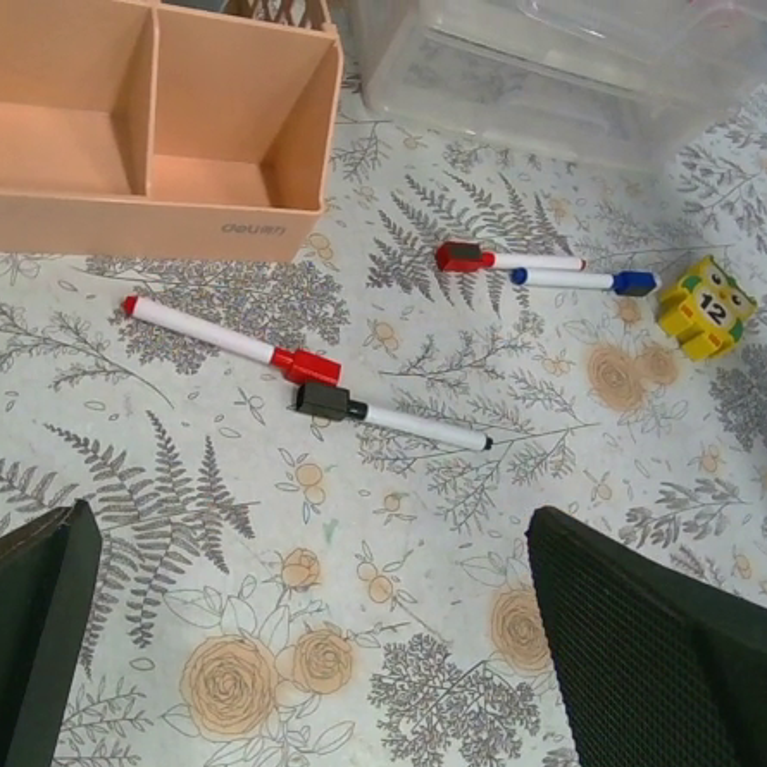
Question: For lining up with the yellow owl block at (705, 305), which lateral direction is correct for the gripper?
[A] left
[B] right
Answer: B

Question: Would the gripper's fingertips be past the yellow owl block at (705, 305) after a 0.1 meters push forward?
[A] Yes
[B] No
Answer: B

